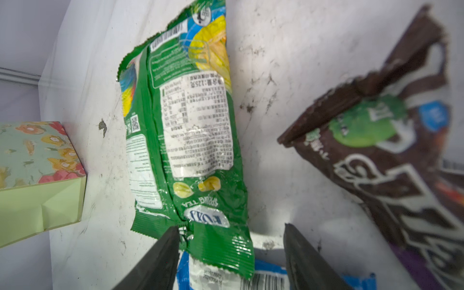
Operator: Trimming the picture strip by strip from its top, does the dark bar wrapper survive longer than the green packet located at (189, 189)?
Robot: no
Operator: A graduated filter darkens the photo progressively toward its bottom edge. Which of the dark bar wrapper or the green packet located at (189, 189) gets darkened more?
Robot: the green packet
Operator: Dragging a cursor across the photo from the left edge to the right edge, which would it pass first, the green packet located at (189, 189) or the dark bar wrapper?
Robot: the green packet
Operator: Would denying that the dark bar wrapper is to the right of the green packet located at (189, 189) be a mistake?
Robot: yes
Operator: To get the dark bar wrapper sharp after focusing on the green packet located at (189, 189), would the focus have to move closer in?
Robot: yes
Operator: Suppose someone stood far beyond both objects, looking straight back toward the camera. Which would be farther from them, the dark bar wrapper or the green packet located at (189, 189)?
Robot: the dark bar wrapper
